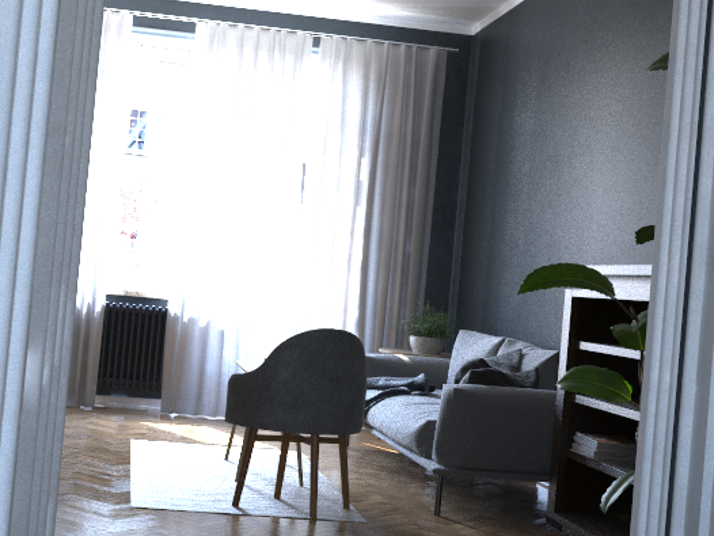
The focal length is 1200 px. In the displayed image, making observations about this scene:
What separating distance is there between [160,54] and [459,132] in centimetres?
228

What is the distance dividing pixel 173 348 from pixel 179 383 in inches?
9.9

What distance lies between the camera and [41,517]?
6.13ft

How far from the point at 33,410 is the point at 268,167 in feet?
22.1

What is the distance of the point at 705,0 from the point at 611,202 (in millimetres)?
4116

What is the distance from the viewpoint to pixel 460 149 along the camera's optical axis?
29.4 ft

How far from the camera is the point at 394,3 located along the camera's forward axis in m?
8.40

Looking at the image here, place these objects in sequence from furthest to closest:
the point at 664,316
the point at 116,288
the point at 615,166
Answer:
1. the point at 116,288
2. the point at 615,166
3. the point at 664,316

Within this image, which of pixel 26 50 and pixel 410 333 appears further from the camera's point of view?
pixel 410 333

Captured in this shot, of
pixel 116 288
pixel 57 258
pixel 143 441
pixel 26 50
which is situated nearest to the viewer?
pixel 26 50

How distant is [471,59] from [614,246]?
3.29m

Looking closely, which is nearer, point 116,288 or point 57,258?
point 57,258

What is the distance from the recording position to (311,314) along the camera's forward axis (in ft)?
28.0

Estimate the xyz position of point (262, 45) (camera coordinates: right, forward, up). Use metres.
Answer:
(-0.67, 8.52, 1.58)

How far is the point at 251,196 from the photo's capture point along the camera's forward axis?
8.50m

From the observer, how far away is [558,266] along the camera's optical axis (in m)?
3.37

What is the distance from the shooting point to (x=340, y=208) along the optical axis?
8575 mm

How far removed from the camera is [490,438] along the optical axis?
5.42 metres

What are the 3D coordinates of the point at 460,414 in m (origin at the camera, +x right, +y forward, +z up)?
(0.46, 5.41, -0.65)

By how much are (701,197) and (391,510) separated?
12.0 ft

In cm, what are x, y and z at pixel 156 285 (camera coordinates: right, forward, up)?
(-146, 873, -13)

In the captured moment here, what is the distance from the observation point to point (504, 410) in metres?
5.44

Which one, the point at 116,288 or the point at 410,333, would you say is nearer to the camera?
the point at 410,333
